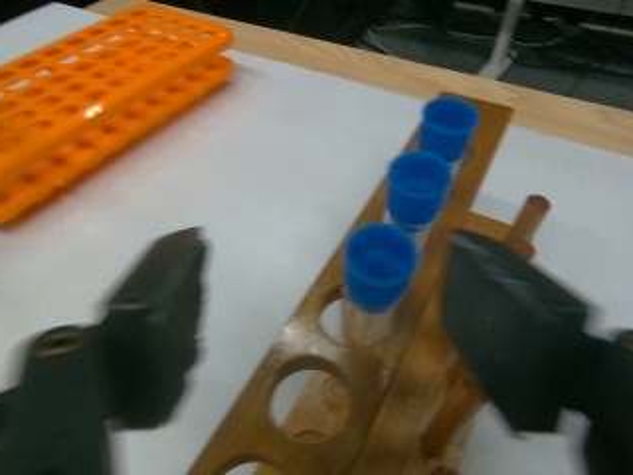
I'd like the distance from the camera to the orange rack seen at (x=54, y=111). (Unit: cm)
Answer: It's about 29.4 centimeters away.
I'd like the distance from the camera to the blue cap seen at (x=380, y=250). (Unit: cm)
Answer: It's about 9.8 centimeters away.
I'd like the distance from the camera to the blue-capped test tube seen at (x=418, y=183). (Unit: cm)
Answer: It's about 11.4 centimeters away.
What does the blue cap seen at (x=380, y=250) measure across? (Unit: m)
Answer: About 0.015 meters, judging by the image.
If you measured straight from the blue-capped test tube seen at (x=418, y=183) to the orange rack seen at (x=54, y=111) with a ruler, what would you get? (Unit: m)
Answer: roughly 0.272 meters
